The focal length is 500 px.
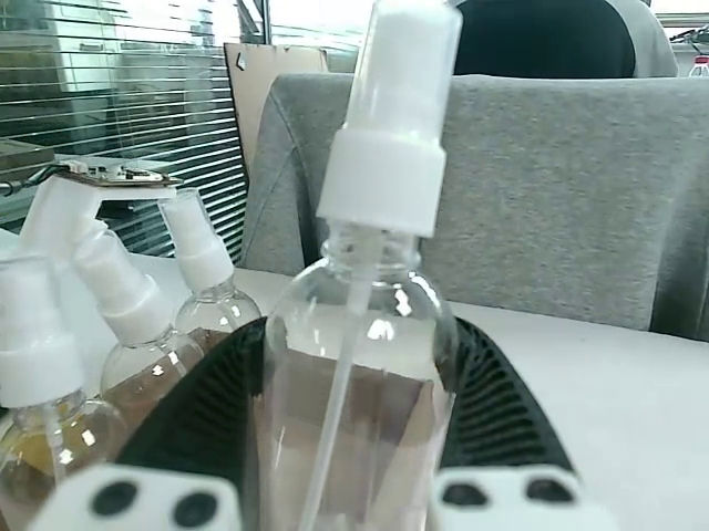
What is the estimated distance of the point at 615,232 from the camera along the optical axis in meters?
0.353

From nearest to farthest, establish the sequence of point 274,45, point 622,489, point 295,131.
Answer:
point 622,489
point 295,131
point 274,45

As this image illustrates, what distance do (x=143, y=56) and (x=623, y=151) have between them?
103.8cm

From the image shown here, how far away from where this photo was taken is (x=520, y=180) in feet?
1.195

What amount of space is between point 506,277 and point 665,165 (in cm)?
13.2

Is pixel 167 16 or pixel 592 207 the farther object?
pixel 167 16

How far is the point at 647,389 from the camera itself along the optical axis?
322mm

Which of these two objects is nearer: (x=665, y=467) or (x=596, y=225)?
(x=665, y=467)

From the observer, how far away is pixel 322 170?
1.487 feet

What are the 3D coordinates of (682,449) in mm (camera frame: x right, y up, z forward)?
(176, -102, 277)

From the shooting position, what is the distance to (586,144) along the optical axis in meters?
0.339

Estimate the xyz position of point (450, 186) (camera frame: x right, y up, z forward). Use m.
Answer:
(0.065, 0.061, 0.385)

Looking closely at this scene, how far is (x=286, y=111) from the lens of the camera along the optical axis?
44.6 cm

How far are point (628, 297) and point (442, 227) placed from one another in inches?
5.71

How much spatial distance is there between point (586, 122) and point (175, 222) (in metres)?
0.269

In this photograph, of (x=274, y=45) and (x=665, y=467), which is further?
(x=274, y=45)

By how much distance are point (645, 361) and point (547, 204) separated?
128mm

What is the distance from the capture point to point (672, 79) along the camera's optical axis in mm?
318

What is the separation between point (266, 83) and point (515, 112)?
0.793 meters

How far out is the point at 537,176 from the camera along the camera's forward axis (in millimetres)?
358

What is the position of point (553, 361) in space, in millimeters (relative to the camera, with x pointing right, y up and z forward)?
(131, -67, 349)

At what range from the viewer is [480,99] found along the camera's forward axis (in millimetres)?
355

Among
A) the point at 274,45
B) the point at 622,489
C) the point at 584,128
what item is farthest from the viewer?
the point at 274,45
